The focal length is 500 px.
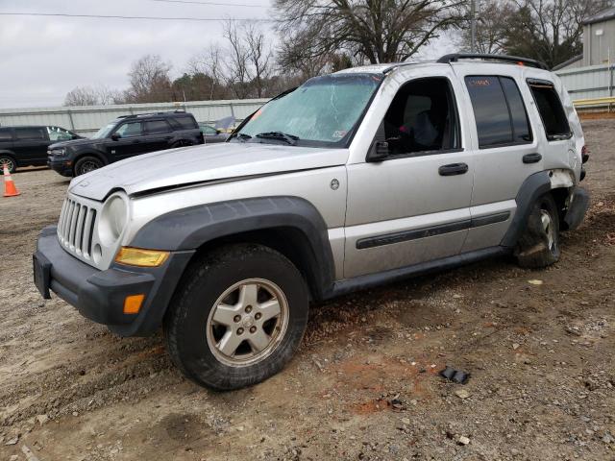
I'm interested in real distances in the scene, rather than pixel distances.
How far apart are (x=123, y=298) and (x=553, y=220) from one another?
395cm

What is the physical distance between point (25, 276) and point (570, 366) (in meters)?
5.04

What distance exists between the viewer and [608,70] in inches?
935

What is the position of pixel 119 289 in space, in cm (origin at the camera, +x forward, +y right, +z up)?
(239, -90, -28)

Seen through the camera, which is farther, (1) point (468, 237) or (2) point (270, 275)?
(1) point (468, 237)

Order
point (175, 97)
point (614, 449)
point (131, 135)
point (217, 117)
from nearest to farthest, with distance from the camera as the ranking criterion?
point (614, 449) < point (131, 135) < point (217, 117) < point (175, 97)

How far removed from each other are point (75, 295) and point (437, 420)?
1.99m

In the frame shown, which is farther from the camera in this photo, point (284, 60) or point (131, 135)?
point (284, 60)

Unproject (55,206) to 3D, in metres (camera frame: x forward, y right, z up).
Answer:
(9.59, -4.83, 0.45)

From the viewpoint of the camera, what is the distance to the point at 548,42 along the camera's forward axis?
5047 cm

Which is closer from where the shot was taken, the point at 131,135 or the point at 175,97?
the point at 131,135

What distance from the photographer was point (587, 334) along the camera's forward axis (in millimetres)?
3369

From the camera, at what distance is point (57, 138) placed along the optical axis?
18.3 m

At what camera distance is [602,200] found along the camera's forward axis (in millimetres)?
7137

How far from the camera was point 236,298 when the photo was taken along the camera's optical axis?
279cm

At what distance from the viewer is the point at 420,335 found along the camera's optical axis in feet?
11.3

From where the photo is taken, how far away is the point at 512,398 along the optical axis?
2.69 meters

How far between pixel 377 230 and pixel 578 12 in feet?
191

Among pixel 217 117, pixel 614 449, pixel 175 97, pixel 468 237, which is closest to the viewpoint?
pixel 614 449

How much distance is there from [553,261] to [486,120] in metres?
1.59

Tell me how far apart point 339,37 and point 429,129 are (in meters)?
32.0

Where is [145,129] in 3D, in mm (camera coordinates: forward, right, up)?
(14055, -4545, 2846)

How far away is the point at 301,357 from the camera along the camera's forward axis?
10.5ft
